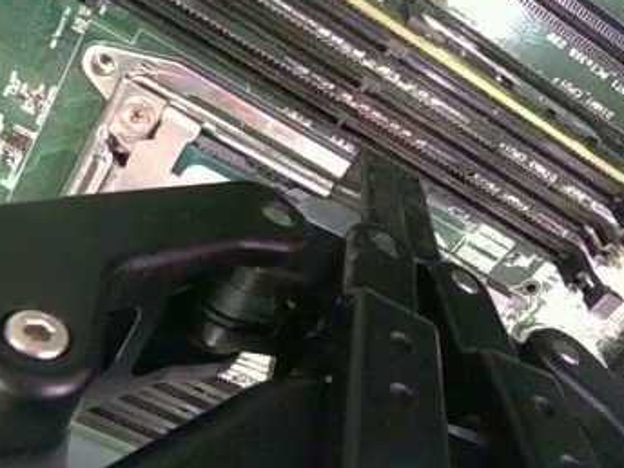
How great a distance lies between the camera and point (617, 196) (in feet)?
0.58

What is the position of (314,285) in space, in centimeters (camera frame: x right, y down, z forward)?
(0.0, 0.8, 11.4)

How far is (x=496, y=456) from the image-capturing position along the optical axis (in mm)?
89

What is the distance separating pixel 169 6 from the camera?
161 mm

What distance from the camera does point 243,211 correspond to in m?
0.11

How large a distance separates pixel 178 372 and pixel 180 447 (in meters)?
0.04

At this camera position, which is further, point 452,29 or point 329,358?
point 452,29

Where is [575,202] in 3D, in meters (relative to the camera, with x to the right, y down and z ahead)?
(0.068, -0.008, 0.183)

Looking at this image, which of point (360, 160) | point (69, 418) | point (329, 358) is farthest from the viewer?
point (360, 160)

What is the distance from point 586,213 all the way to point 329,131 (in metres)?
0.07

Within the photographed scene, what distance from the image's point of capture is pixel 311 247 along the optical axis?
11.7cm

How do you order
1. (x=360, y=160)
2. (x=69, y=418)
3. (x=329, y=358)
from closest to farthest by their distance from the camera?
1. (x=69, y=418)
2. (x=329, y=358)
3. (x=360, y=160)

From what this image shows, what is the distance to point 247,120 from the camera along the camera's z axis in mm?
175

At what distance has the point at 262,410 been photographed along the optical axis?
81mm

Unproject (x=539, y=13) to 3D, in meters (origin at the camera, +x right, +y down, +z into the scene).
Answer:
(0.050, -0.049, 0.157)

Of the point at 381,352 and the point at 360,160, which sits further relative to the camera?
the point at 360,160

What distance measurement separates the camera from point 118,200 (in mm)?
96

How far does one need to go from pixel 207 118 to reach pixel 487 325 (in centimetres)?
9.0

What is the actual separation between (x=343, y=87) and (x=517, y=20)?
0.139 ft

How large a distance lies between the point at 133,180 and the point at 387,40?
0.07m

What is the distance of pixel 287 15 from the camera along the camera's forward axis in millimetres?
162

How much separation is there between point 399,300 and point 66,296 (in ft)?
0.16

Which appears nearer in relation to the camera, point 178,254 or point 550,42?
point 178,254
